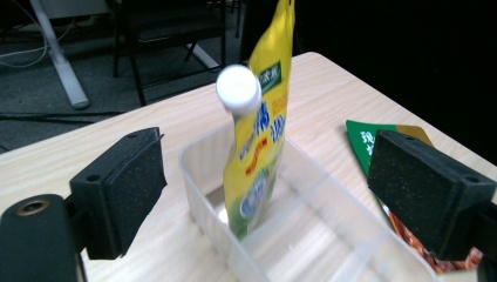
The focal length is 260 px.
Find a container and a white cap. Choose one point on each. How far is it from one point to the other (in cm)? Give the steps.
Container: pixel (318, 240), depth ≈ 28.4 cm
White cap: pixel (237, 82), depth ≈ 11.2 cm
Gap across the image ≈ 16.0 cm
Depth gap = 28.4 − 11.2 = 17.2 cm
Straight-line distance = √(gap across the image² + depth gap²) = √(16.0² + 17.2²) = 23.5 cm
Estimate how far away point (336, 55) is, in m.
1.24
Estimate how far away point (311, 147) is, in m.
0.38
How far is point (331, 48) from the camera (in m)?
1.25
